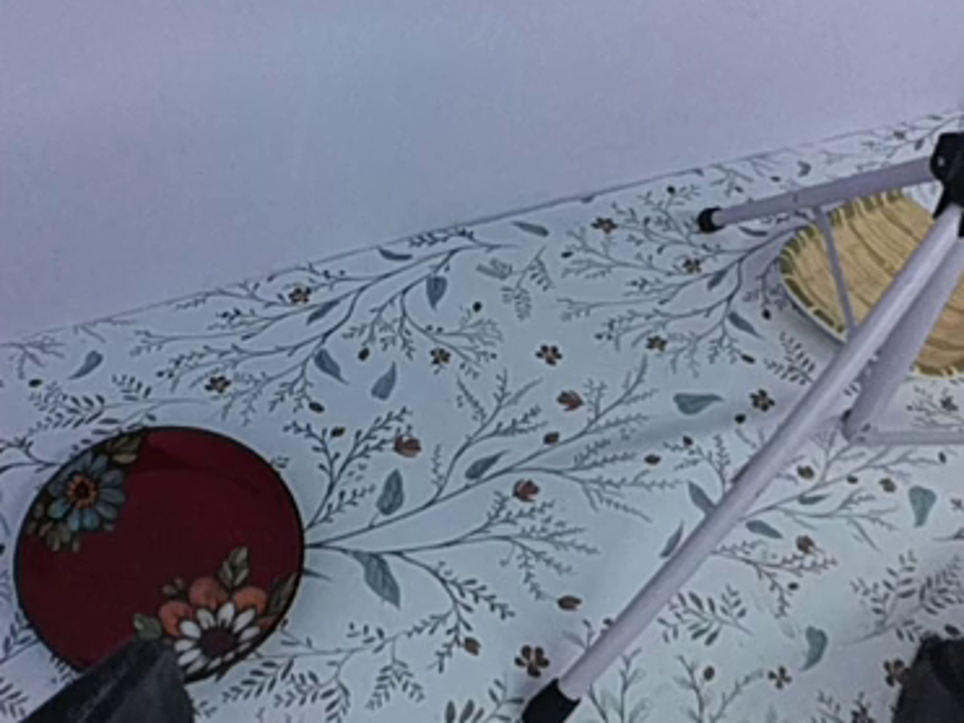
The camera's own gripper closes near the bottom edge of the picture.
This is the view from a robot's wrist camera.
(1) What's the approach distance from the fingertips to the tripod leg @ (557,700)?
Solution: Approximately 18.6 centimetres
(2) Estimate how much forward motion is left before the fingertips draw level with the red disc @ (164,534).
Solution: Approximately 25.9 centimetres
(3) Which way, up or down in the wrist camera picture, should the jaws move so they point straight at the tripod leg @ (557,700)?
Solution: Down
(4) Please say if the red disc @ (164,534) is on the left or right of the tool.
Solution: Left
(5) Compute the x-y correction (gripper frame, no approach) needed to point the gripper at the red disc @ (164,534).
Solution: 20.3 centimetres to the left, 23.5 centimetres down
